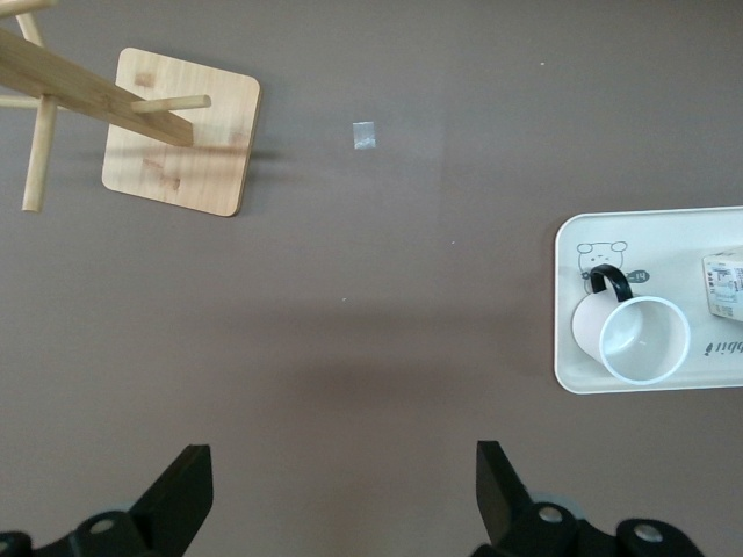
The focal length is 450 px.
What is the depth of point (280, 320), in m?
0.544
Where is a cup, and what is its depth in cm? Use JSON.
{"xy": [632, 340], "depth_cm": 54.3}
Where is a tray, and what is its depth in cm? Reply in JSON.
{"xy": [569, 302], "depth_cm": 53.6}
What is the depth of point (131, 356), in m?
0.552
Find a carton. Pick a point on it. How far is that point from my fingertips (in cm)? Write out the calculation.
Where the fingertips would meet: at (346, 453), depth ≈ 16.4 cm
Carton: at (725, 284), depth ≈ 50.4 cm
Forward = object depth - fingertip depth = 50.4 - 16.4 = 34.0 cm
Right of the fingertips ≈ 40.6 cm
Down from the fingertips ≈ -6.1 cm
Straight-line distance = sqrt(forward^2 + right^2 + down^2) = sqrt(34.0^2 + 40.6^2 + (-6.1)^2) = 53.3 cm
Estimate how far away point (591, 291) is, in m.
0.536
